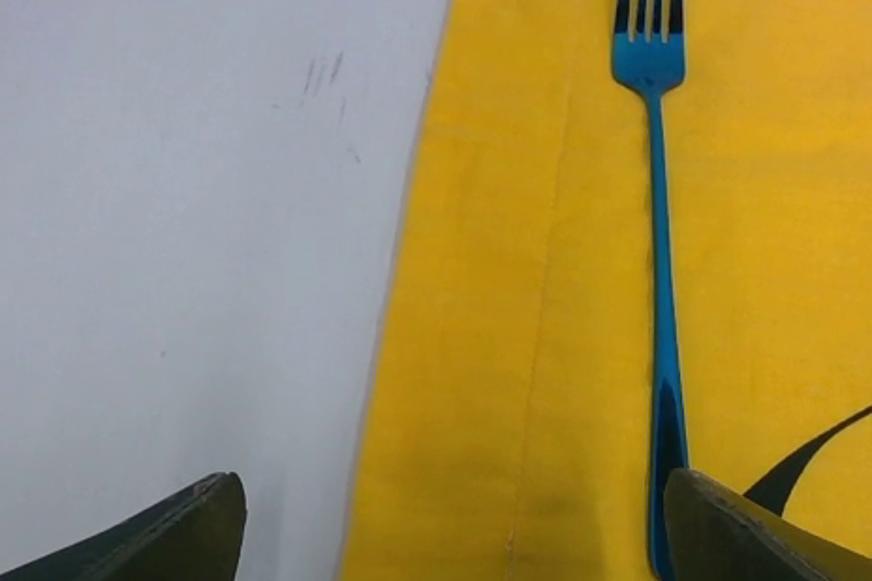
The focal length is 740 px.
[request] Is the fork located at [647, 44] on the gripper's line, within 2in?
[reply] no
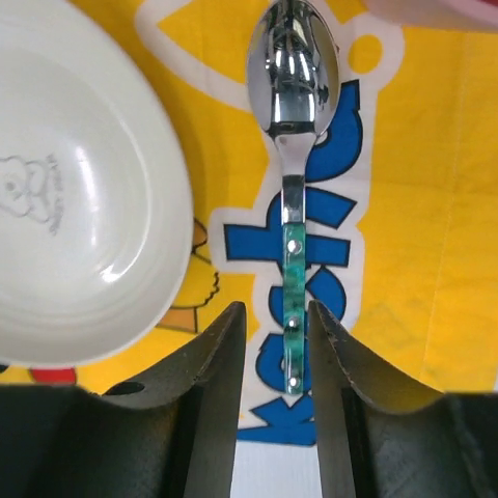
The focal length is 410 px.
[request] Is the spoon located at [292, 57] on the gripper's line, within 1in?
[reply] no
